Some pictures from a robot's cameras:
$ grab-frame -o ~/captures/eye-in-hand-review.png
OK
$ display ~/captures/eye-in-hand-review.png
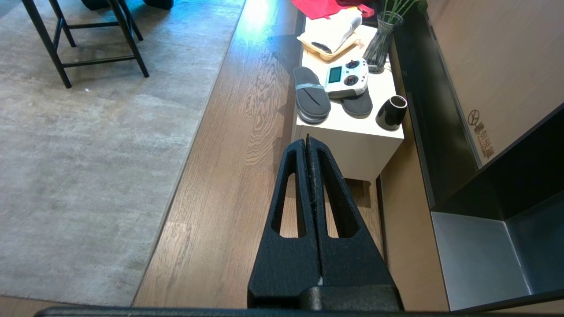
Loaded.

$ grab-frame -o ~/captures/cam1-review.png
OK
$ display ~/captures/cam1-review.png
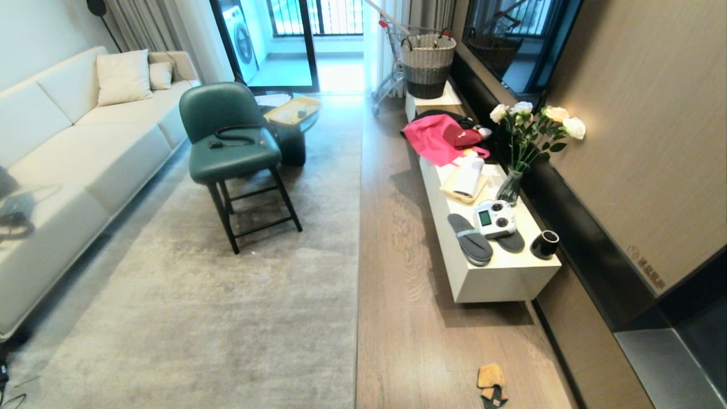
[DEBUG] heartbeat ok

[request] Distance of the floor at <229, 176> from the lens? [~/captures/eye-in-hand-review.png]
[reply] Approx. 130.2 centimeters.
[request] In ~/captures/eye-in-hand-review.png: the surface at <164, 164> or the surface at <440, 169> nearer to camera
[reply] The surface at <440, 169>.
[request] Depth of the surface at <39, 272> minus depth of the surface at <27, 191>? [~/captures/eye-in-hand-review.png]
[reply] Approx. -16.8 centimeters.
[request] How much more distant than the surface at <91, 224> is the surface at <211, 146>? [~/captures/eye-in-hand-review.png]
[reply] Approx. 26.9 centimeters.
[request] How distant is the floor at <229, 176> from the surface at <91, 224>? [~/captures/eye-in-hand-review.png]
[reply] Approx. 57.8 centimeters.
